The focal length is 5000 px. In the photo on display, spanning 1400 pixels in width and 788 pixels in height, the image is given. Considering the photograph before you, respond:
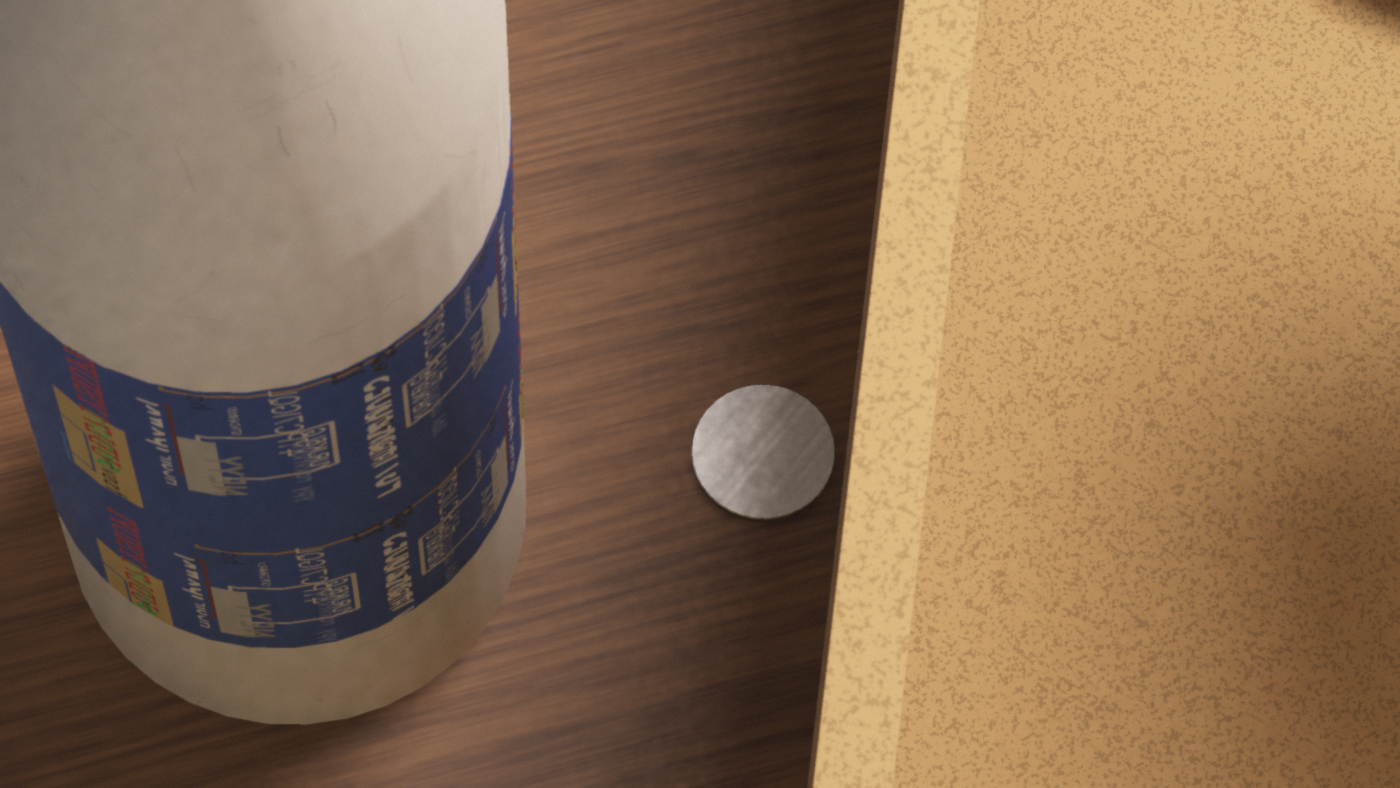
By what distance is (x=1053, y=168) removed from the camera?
84.8cm

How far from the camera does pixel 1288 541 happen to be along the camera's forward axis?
824 mm

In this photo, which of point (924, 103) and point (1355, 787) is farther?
point (1355, 787)

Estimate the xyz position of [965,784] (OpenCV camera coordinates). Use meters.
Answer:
(0.043, 0.063, 0.808)

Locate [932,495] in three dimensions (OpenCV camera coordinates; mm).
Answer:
(38, 17, 826)

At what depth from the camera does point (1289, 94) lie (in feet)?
2.800

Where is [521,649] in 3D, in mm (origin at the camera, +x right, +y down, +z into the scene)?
(-29, 42, 818)

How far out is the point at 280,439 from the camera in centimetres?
69.1

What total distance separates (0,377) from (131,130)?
220mm

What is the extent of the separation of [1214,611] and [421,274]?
0.205 metres

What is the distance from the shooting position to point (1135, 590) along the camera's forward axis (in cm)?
82.1

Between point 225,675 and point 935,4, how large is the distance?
187 millimetres

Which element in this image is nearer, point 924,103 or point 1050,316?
point 924,103

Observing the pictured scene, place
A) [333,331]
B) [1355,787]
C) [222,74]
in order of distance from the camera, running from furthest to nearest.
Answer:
[1355,787], [333,331], [222,74]

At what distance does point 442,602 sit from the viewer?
30.96 inches

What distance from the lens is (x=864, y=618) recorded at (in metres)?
0.642

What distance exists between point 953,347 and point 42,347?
0.657 feet

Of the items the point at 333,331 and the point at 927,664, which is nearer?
the point at 333,331

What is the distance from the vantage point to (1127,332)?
83.7cm

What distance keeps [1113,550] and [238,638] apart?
14.9 centimetres

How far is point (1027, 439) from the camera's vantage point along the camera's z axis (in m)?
0.830

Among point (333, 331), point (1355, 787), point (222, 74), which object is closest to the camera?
point (222, 74)

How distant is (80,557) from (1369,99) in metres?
0.235
